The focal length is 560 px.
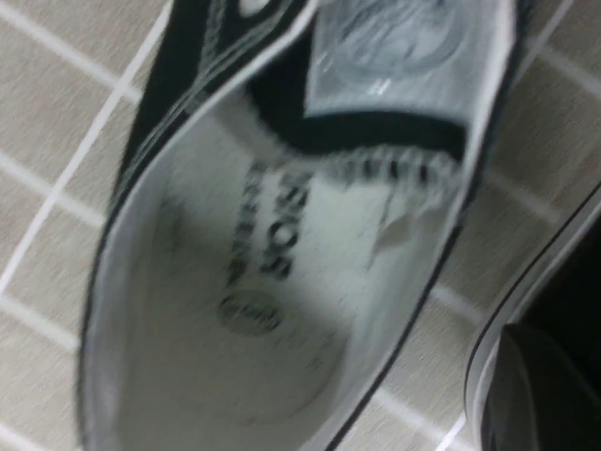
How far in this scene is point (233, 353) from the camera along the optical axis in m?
0.16

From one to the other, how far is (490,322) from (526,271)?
19mm

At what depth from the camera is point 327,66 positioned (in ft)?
0.31

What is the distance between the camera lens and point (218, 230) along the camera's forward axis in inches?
6.24

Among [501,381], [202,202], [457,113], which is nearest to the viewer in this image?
[457,113]

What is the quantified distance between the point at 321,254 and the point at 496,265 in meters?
0.06

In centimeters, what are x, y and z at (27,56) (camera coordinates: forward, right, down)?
(17.4, -8.1, -5.1)

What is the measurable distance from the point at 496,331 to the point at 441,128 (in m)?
0.11

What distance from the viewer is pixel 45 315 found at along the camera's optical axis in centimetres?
18.2

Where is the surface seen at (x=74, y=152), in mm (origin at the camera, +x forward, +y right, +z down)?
(176, -69, -22)

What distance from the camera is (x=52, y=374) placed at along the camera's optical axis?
0.18 m

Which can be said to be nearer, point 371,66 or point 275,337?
point 371,66

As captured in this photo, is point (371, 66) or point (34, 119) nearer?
point (371, 66)

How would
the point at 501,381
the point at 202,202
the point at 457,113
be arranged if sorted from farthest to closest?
the point at 202,202, the point at 501,381, the point at 457,113

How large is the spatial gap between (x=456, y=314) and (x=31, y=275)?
0.13 metres

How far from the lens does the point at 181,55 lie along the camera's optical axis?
0.11m

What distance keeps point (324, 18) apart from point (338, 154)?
0.02 metres

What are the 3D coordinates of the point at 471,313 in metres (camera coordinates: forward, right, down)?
(0.175, 0.054, 0.028)

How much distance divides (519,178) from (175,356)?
115mm

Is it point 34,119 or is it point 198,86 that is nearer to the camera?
point 198,86

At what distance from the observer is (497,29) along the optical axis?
8.4 centimetres

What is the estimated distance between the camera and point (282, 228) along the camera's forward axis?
157 mm

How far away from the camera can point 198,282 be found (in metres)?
0.16
